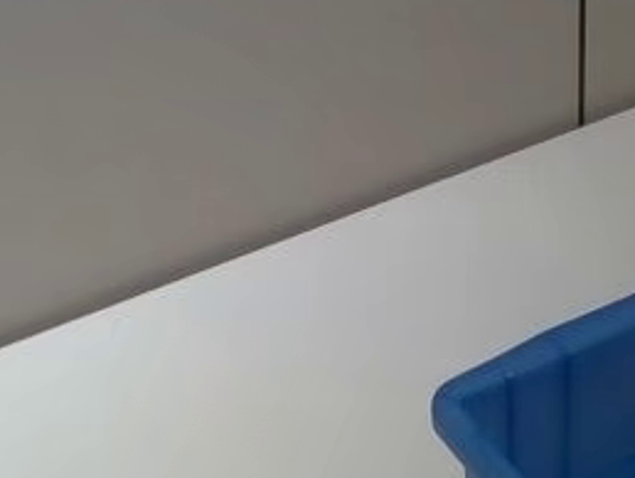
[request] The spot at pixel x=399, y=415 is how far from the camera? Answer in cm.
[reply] 41.4 cm.
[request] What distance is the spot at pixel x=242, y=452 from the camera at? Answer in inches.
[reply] 16.1 in.
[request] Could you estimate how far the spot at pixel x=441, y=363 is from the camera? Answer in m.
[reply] 0.437 m.
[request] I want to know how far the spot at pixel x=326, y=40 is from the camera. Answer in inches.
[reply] 19.8 in.
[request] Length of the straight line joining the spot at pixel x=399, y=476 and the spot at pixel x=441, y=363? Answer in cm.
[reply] 6.8 cm.
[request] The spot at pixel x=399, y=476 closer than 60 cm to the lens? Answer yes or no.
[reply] Yes.
